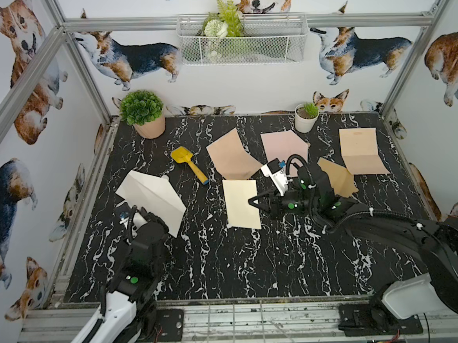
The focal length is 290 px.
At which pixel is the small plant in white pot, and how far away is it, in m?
(306, 114), 1.131 m
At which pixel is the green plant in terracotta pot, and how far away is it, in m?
(142, 110), 1.036 m
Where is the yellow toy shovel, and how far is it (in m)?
(181, 154), 1.089 m
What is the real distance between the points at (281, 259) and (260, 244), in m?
0.074
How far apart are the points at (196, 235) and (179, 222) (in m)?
0.069
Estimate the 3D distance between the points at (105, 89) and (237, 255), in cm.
80.8
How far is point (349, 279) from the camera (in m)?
0.830
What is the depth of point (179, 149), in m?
1.124
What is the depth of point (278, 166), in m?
0.754
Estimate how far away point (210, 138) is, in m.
1.169
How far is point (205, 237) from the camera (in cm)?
90.8
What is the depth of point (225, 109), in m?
1.266
